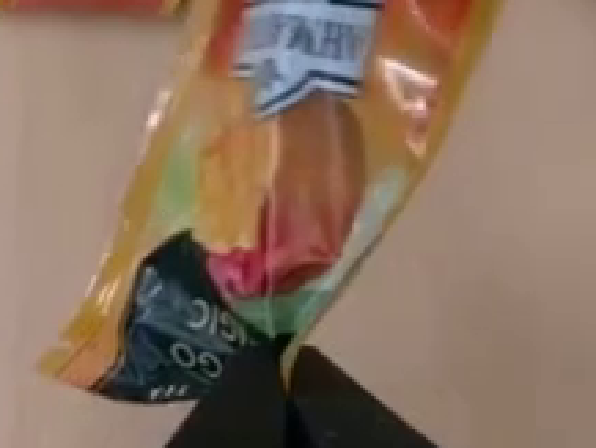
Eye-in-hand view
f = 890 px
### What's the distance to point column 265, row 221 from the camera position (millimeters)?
approx. 108 millimeters

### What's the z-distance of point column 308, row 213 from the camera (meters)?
approx. 0.105 meters

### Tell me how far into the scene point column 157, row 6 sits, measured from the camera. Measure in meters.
approx. 0.246 meters

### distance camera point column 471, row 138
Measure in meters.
approx. 0.208 meters

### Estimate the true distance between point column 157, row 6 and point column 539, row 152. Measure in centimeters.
approx. 11.0 centimeters

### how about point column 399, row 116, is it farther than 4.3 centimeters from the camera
yes

